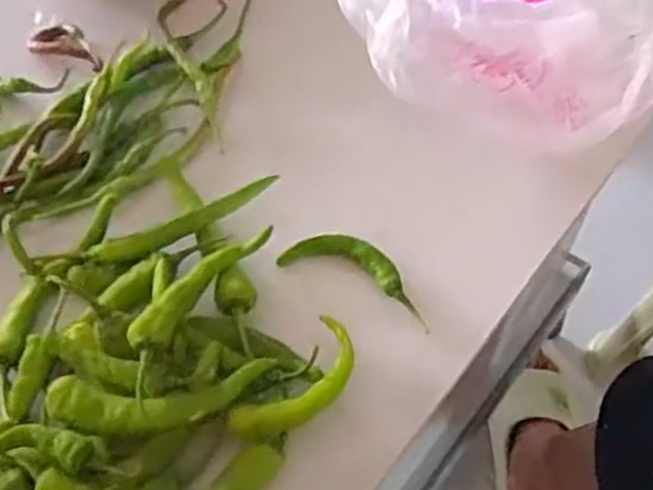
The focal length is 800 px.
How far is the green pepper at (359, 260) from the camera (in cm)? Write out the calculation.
Edges: (275, 263), (427, 328)
Physical size ≈ 10.2 cm
Size in the image = sqrt((427 - 275)^2 + (328 - 263)^2) = 165 px
Depth = focal length * physical size / size in the image = 800 * 10.2 / 165 = 49.5 cm
